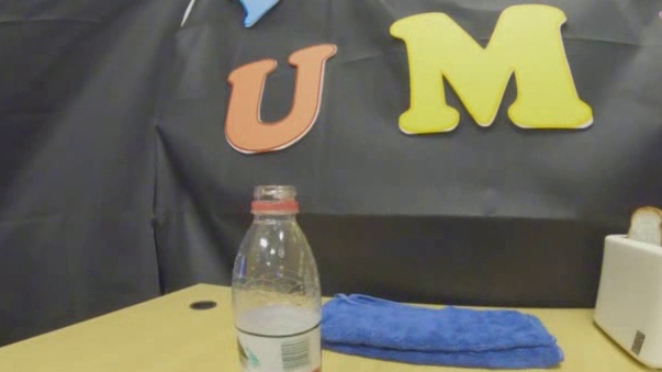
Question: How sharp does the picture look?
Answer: Slightly soft and low resolution

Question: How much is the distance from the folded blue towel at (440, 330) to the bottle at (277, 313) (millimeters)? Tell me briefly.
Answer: Estimated: 301 mm.

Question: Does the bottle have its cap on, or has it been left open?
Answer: The bottle is open, with no cap on it.

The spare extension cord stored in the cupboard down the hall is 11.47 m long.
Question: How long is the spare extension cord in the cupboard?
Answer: 11.47 m

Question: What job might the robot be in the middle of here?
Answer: Unclear, possibly handling tabletop items

